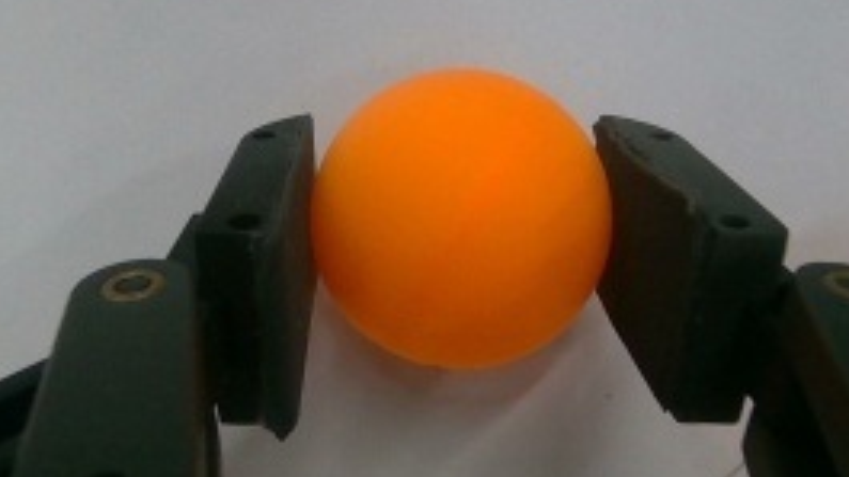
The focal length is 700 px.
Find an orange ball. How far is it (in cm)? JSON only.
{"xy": [462, 219], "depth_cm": 8.3}
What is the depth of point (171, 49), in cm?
12.0
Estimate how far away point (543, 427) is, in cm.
10.7
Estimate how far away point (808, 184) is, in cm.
12.6
